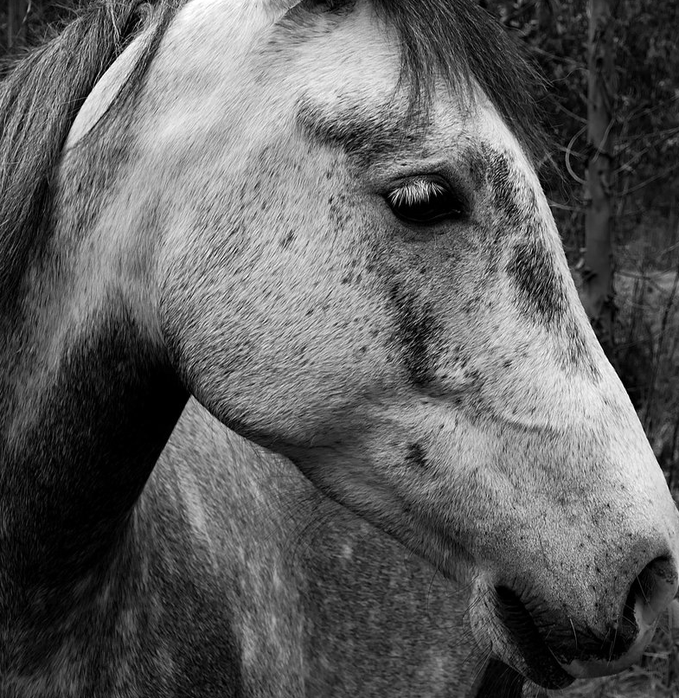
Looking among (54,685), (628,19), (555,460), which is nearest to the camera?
(555,460)

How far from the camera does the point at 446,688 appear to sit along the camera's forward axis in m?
2.58

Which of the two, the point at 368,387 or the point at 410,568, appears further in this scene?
the point at 410,568

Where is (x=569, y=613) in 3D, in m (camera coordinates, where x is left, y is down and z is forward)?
(-0.28, 0.33, 1.38)

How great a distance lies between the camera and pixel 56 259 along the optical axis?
168cm

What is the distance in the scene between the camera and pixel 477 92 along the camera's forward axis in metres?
1.54

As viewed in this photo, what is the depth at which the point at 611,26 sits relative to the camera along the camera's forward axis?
580 centimetres

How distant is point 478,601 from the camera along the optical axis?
4.88 ft

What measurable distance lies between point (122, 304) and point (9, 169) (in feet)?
0.93

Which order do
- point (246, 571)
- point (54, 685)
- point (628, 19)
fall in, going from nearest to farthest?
point (54, 685)
point (246, 571)
point (628, 19)

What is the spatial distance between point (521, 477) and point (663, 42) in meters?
13.6

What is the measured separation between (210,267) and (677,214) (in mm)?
20918

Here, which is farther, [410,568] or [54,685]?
[410,568]

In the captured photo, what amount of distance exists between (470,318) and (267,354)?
276 millimetres

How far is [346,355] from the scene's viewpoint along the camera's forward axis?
1.46 m

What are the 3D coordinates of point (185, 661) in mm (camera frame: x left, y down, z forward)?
(254, 514, 1868)

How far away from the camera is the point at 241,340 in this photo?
4.95 feet

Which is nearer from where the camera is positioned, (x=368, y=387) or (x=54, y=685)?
(x=368, y=387)

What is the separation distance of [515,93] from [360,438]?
555 millimetres

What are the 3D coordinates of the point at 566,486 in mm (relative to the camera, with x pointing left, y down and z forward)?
(-283, 170, 1383)

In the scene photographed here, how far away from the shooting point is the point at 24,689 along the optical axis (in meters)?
1.74

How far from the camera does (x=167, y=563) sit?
6.39ft

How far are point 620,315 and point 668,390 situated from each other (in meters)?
2.43
